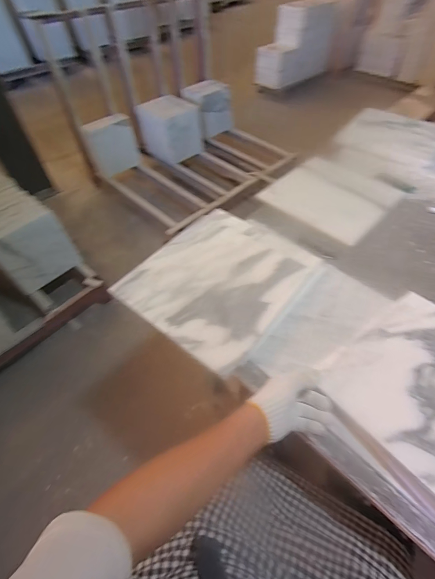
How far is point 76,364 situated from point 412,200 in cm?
141.6

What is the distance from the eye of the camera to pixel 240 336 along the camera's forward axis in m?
0.53

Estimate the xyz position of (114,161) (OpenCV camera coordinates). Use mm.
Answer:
(-684, -846, 1933)

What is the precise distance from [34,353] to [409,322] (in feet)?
4.80

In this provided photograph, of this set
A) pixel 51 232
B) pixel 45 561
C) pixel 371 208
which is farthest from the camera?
pixel 51 232

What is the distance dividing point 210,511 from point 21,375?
1245 millimetres

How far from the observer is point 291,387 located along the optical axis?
419mm

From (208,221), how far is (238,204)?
1160 mm

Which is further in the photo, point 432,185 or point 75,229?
point 75,229

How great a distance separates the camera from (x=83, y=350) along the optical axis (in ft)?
4.41

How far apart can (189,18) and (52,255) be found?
193.5 cm

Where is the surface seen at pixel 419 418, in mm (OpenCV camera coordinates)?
(300, 191, 435)

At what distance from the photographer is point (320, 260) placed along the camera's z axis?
64.3 centimetres

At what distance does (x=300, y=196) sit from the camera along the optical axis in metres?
0.82

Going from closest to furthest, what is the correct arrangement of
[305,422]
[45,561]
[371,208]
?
1. [45,561]
2. [305,422]
3. [371,208]

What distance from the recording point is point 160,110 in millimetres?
1837

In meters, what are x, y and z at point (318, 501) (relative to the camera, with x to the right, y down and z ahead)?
(0.183, 0.382, 0.528)

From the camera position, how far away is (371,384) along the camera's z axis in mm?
475

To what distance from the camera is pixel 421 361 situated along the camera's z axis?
0.49 meters

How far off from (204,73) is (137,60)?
629 millimetres

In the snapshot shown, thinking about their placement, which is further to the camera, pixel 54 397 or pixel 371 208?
pixel 54 397

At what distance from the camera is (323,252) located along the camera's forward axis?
2.284 ft

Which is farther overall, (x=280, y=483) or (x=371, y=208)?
(x=371, y=208)
